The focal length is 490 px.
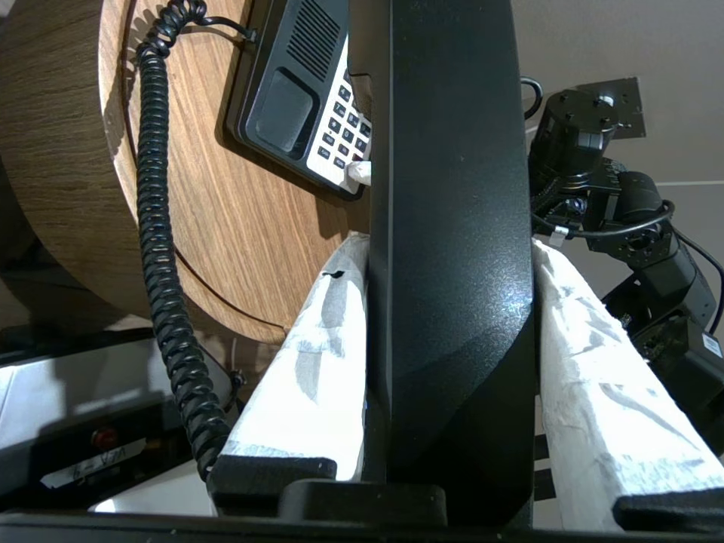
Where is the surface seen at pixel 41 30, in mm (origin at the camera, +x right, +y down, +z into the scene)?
(-214, -161, 346)

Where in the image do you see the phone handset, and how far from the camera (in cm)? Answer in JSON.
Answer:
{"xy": [449, 248], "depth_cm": 9.7}

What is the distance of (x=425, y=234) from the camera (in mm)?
97

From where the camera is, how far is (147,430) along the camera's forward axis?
0.67 m

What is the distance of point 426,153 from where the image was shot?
0.333ft

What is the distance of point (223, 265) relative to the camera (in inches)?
15.61

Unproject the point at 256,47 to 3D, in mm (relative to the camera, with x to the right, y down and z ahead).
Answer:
(-80, -170, 381)

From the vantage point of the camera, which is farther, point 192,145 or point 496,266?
point 192,145

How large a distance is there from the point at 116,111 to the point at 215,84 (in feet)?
0.29

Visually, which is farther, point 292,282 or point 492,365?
point 292,282

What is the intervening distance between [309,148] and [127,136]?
0.471ft

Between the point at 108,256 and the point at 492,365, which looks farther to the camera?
the point at 108,256

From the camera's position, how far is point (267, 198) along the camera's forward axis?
435mm

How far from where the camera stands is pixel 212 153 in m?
0.39

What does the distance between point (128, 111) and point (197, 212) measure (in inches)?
3.31

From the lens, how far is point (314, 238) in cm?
48.3

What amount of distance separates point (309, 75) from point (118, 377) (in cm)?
45.9

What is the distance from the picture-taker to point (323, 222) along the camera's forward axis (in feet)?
1.62
